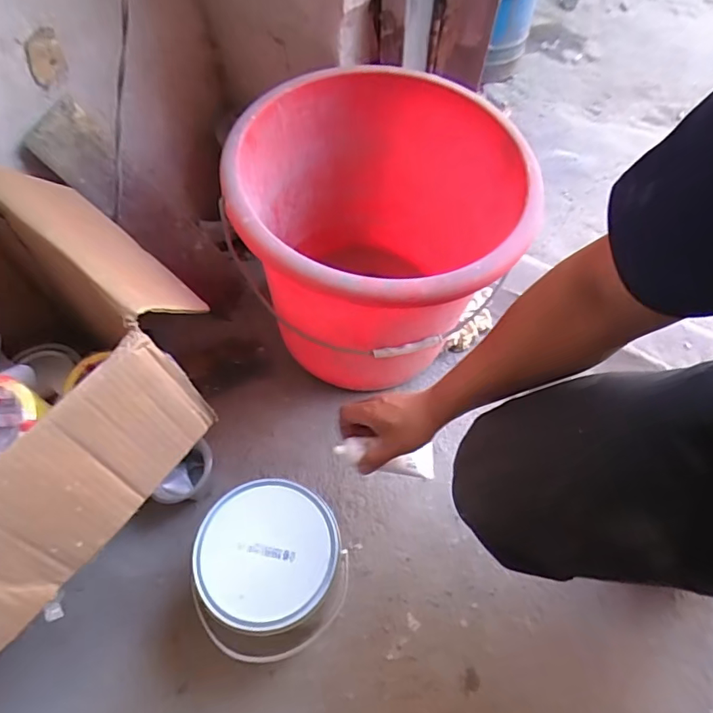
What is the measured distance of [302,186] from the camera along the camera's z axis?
2.489ft

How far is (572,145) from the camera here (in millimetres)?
1390

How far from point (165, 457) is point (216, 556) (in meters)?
0.127

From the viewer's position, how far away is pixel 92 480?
0.450 metres

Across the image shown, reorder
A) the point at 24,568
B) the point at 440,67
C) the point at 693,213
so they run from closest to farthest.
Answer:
the point at 693,213
the point at 24,568
the point at 440,67

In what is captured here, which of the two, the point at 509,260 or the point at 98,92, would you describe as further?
the point at 98,92

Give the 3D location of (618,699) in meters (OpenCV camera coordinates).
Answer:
(0.318, 0.416, 0.613)

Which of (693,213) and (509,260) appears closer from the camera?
(693,213)

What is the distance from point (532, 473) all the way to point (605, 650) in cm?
37.1

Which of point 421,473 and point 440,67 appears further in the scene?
point 440,67

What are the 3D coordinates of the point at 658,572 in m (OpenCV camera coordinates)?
(0.254, 0.182, 0.426)

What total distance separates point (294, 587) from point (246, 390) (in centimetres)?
34.6

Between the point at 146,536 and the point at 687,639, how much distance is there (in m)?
0.720

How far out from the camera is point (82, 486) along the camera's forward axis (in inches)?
17.50

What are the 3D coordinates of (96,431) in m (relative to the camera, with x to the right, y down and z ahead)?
(-0.228, 0.066, 0.444)

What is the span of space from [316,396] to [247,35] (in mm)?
531

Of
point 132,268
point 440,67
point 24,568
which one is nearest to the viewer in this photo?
point 24,568

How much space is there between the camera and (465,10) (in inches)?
28.82

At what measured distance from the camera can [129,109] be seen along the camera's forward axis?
27.88 inches

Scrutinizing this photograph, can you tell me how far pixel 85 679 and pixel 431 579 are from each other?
450 millimetres

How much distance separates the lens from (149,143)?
77.1 cm

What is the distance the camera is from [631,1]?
1.991 m

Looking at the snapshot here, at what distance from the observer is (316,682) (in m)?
0.616
